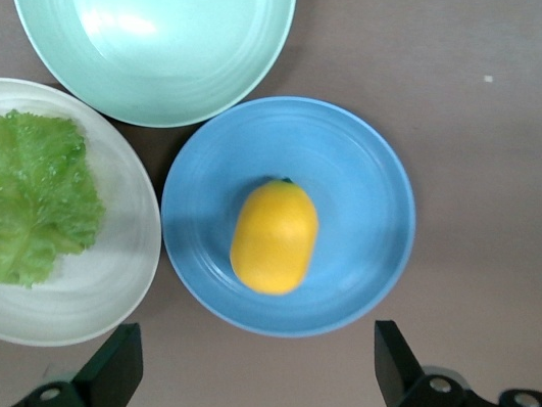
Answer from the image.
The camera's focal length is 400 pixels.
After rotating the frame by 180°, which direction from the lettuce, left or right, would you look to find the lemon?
left
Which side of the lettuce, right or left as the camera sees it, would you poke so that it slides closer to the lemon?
left
